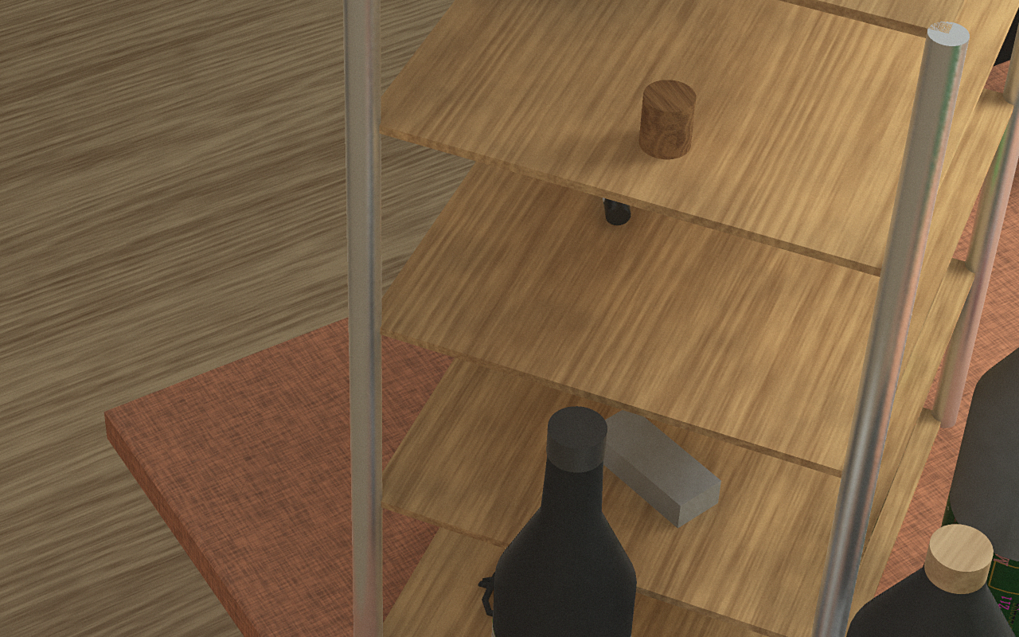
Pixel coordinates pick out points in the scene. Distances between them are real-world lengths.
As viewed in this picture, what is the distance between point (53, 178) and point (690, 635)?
5.063 feet

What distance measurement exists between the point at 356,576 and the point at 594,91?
359mm

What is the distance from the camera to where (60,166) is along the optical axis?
2.79m

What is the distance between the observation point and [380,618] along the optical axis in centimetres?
139.2

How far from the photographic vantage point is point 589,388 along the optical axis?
1.20 metres

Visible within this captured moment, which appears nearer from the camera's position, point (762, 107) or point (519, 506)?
point (762, 107)

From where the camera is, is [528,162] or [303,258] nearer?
[528,162]

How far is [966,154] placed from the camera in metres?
1.36

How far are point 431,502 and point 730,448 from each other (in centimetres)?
18.3

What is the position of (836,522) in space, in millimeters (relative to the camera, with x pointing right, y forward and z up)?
(168, 1179, -105)

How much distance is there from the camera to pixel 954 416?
157.9 cm

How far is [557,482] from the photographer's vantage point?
1.16 metres

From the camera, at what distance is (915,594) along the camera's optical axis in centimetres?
110.1

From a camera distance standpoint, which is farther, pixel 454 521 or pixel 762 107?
pixel 454 521

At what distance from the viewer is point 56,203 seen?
2743 millimetres

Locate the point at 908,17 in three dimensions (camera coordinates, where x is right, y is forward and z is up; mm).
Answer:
(171, 984, 129)

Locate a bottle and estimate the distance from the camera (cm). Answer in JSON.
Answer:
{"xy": [567, 547], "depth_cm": 118.1}

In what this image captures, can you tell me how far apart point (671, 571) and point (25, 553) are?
120.1 cm
